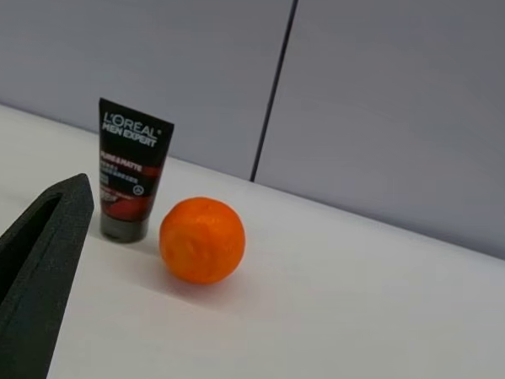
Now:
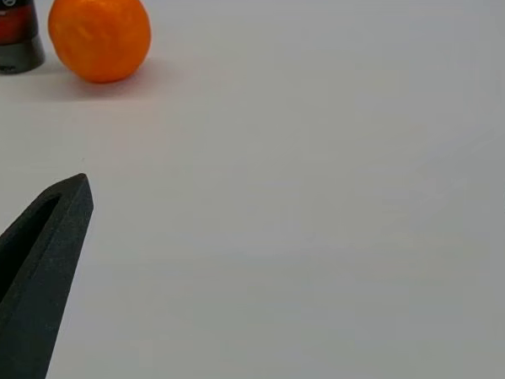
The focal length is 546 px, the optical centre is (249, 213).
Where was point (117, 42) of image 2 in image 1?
[214, 261]
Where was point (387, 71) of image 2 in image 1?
[445, 354]
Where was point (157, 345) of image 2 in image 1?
out of view
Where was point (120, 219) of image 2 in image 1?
out of view
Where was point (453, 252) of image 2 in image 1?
out of view
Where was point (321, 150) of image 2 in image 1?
out of view
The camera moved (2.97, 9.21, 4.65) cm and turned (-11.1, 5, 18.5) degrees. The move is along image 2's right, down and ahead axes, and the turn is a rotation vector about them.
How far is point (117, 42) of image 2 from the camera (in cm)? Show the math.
Match in image 1: (214, 261)
Lens distortion: small
Without the rotation = (214, 261) rotated by (11.1, -5, -18.5) degrees = (167, 173)
Disparity in y = 173 - 42 = 131 px
Pixels from centre = 173 - 213 = -40 px
Depth = (focal length * move down - pixels from centre * move ahead) / disparity = (546 * 9.21 - (-40) * 4.65) / 131 = (5028.66 - (-186)) / 131 = 5214.66 / 131 = 39.8 cm
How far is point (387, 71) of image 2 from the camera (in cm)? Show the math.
Match in image 1: (445, 354)
Lens distortion: small
Without the rotation = (445, 354) rotated by (11.1, -5, -18.5) degrees = (406, 187)
Disparity in y = 187 - 71 = 116 px
Pixels from centre = 187 - 213 = -26 px
Depth = (focal length * move down - pixels from centre * move ahead) / disparity = (546 * 9.21 - (-26) * 4.65) / 116 = (5028.66 - (-120.9)) / 116 = 5149.56 / 116 = 44.4 cm
